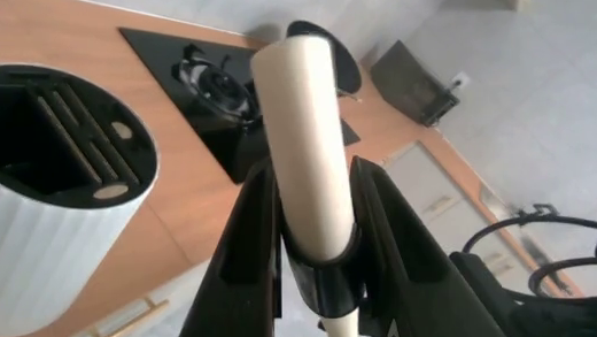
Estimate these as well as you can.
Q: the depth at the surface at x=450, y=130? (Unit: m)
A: Depth: 1.93 meters.
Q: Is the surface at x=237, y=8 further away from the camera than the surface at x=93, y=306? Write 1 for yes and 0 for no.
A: 1
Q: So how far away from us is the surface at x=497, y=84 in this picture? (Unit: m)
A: That's 1.80 meters.
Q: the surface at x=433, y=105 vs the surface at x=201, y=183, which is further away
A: Looks like the surface at x=433, y=105.
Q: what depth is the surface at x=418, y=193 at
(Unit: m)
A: About 1.87 meters from the camera.
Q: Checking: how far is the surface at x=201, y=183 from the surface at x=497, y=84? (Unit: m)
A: Looks like 1.67 meters.
